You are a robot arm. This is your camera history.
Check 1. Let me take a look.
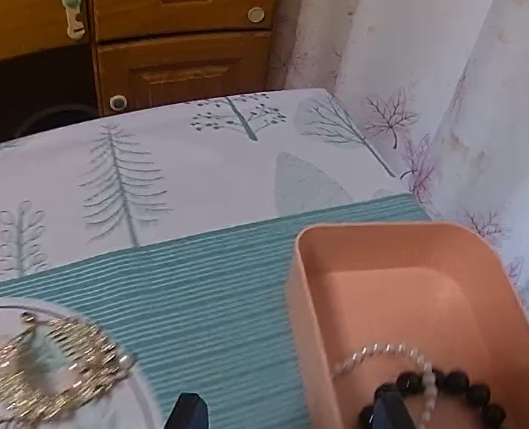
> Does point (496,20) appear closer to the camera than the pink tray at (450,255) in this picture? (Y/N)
N
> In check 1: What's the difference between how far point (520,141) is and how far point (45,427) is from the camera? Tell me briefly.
Around 188mm deeper.
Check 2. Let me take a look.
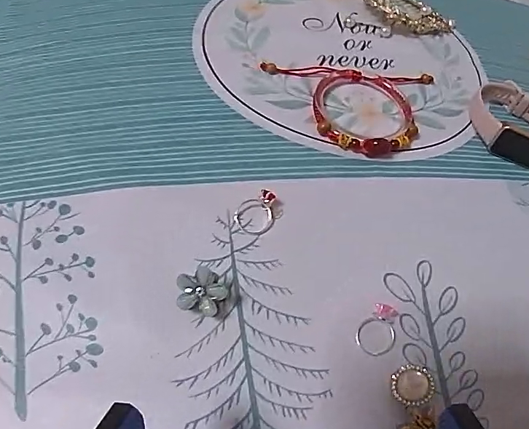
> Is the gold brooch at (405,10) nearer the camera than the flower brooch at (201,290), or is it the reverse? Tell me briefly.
The flower brooch is closer to the camera.
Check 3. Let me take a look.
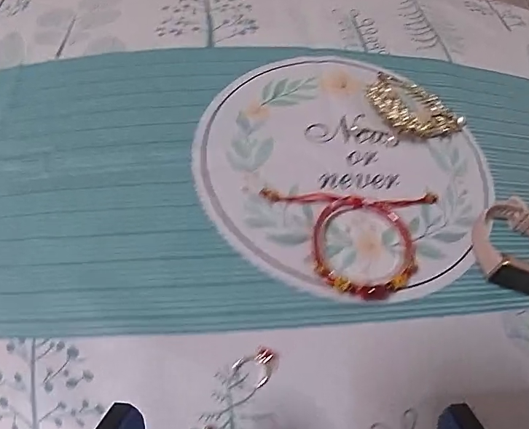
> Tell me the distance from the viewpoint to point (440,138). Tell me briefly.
Around 308mm.
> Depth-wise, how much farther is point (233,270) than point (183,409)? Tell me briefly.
Depth difference is 42mm.
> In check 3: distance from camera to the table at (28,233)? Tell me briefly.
The camera is 243mm from the table at (28,233).
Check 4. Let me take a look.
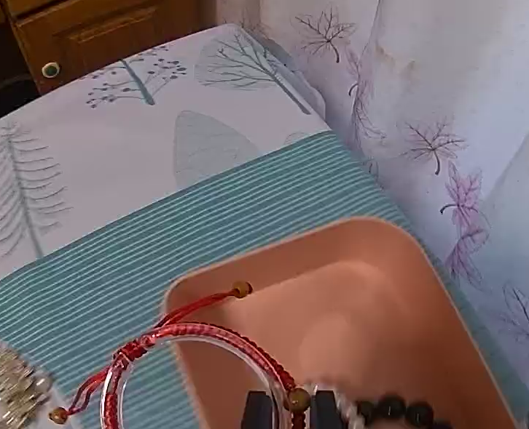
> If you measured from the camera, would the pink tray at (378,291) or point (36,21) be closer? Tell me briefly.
The pink tray at (378,291) is in front.
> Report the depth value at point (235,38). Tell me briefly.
The depth is 382mm.
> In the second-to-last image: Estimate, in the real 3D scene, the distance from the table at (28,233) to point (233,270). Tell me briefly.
About 127mm apart.
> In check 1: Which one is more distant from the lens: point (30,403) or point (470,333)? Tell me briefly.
Point (470,333) is deeper.
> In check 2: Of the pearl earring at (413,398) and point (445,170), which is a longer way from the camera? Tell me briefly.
Point (445,170) is the more distant one.
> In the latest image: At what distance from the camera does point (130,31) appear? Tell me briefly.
About 779mm from the camera.
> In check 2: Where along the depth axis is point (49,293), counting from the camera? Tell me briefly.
I'd estimate 183mm.
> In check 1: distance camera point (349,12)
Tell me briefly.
615mm from the camera.
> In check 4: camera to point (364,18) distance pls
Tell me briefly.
Approximately 479mm.
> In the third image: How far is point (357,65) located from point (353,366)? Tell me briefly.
I get 240mm.
